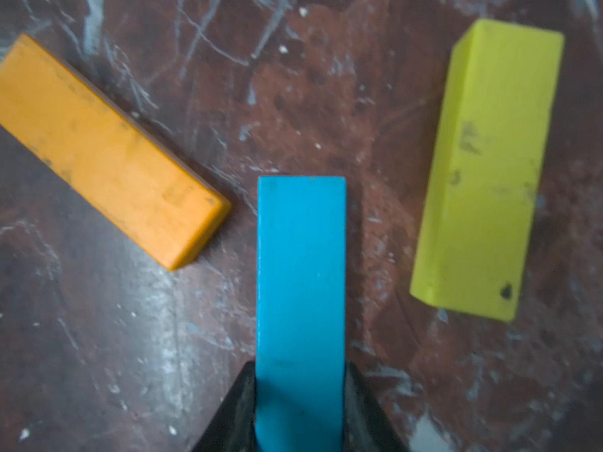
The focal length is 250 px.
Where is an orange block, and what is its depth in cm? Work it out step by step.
Pixel: (100, 148)
Edge pixels: (72, 188), (129, 121)
Span in the image = sqrt((129 - 72)^2 + (188 - 121)^2) = 88 px
Physical span ≈ 2.9 cm
Depth = focal length * physical span / span in the image = 250 * 2.9 / 88 = 8.2 cm
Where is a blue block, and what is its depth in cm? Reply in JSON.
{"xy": [300, 273], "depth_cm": 8.4}
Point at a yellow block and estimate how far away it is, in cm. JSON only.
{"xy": [487, 168], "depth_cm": 8.4}
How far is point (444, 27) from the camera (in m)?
0.097
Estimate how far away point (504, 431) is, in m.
0.096
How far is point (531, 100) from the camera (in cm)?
8.4
